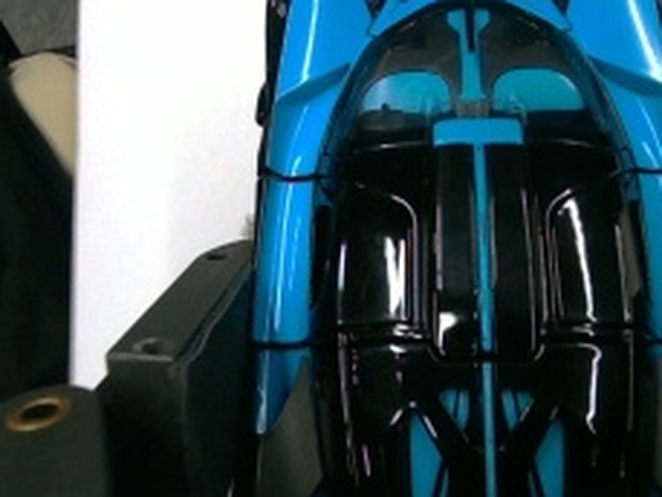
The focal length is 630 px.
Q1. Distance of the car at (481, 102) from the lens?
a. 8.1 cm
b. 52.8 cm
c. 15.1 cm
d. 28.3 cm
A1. a. 8.1 cm

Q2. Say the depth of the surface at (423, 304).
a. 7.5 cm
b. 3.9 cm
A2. a. 7.5 cm

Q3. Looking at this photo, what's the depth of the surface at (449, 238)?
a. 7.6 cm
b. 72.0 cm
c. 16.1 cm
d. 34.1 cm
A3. a. 7.6 cm

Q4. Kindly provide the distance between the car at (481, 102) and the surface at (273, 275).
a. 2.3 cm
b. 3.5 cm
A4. b. 3.5 cm

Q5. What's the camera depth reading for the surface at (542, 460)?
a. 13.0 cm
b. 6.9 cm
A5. b. 6.9 cm

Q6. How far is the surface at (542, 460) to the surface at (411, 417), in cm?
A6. 1.5 cm.

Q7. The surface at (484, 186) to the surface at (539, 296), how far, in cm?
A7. 1.5 cm.

